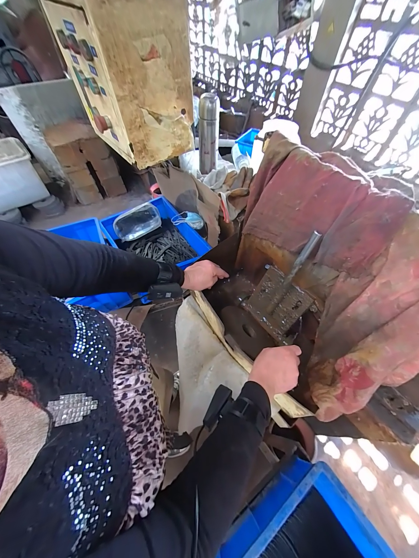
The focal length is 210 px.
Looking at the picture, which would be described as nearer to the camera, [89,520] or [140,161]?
[89,520]

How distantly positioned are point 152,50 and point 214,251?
45.4cm

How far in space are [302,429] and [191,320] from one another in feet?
2.77

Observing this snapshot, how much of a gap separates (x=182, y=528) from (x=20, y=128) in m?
2.69

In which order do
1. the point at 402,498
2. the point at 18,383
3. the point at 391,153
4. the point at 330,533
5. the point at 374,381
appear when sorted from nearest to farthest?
the point at 18,383 → the point at 374,381 → the point at 330,533 → the point at 402,498 → the point at 391,153

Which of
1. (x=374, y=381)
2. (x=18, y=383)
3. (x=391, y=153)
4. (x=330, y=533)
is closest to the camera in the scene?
(x=18, y=383)

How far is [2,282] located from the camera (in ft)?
0.60

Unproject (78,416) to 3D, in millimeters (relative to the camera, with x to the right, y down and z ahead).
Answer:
(-113, 120, 184)

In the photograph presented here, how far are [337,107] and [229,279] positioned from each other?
7.737 ft

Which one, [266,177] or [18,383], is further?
[266,177]

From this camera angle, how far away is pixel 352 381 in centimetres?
42.6

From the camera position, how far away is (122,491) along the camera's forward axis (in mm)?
194

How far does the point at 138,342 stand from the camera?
29.1 cm

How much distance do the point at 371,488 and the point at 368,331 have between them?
42.79 inches

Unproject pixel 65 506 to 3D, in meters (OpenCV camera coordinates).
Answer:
(-0.105, 0.168, 0.156)

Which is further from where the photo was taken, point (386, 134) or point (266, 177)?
point (386, 134)

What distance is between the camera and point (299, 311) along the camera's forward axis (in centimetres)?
56.0

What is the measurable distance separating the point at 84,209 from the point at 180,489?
2.44 meters

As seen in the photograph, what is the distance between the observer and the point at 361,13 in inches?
63.08

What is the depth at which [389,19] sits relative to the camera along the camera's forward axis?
1.52 meters

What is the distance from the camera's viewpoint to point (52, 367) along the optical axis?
0.18 metres

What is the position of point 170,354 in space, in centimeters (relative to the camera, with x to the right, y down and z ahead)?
(-23.4, 47.4, 130.4)

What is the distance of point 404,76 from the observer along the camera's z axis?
1.54 metres
